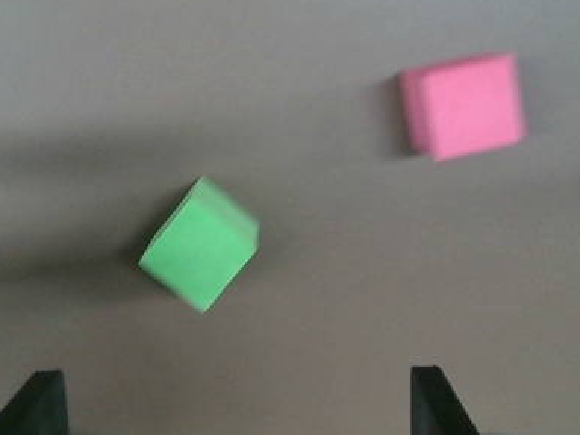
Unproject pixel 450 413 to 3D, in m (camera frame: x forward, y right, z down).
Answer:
(0.129, 0.034, 0.041)

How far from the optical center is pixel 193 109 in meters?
0.435

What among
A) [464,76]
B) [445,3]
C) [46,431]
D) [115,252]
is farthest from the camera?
[115,252]

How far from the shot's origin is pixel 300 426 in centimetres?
52.0

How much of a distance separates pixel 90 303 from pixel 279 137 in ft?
0.671

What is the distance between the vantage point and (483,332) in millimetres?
501

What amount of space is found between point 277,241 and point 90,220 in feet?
0.486

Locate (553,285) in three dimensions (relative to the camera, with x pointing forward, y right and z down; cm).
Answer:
(49.1, 21.7, 5.5)

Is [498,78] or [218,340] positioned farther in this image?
[218,340]

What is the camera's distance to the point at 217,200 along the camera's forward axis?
0.425m

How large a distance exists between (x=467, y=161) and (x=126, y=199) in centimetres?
26.7

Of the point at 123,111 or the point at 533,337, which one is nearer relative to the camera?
the point at 123,111

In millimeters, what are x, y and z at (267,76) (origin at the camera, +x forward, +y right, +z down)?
(431, -17, -105)

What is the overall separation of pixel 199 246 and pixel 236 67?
0.443 feet

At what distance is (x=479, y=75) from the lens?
379mm

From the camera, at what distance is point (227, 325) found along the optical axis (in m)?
0.489

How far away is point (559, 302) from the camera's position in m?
0.496

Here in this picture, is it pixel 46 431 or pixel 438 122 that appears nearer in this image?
pixel 46 431

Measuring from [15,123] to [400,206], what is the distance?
0.991 ft

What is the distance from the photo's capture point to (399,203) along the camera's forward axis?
465 mm

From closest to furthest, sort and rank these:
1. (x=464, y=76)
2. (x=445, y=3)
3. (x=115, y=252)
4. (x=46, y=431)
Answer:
(x=46, y=431) → (x=464, y=76) → (x=445, y=3) → (x=115, y=252)

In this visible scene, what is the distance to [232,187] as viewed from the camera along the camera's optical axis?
0.454m

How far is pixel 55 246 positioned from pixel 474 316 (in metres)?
0.345
